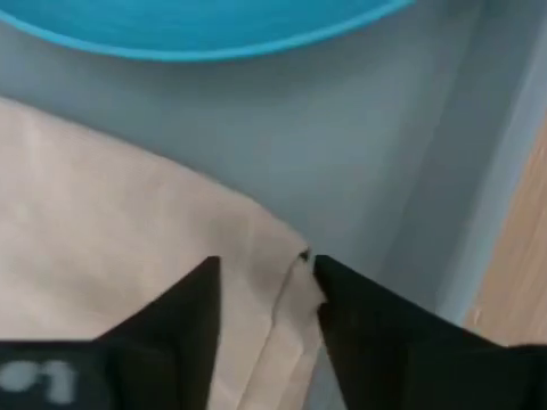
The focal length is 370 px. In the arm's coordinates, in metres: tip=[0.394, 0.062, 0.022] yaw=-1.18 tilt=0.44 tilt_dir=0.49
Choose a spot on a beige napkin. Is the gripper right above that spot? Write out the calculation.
Beige napkin: pixel (41, 216)
Where the gripper would land: (270, 270)
Gap right in the image ≈ -0.081 m
Gap up in the image ≈ 0.018 m
Image right, in the arm's axes = (cos(yaw), sin(yaw)) = (cos(-1.18), sin(-1.18)) = (0.381, -0.925)
Image up, in the arm's axes = (-sin(yaw), cos(yaw)) = (0.925, 0.381)
Move = gap right · image right + gap up · image up = -0.081 · (0.381, -0.925) + 0.018 · (0.925, 0.381) = (-0.014, 0.082) m
Goal = tip + move = (0.394, 0.062) + (-0.014, 0.082) = (0.380, 0.144) m
Distance to move = √((-0.014)² + 0.082²) = 0.083 m
Lined up (within 0.02 m)? 0.083 ≥ 0.02, so no
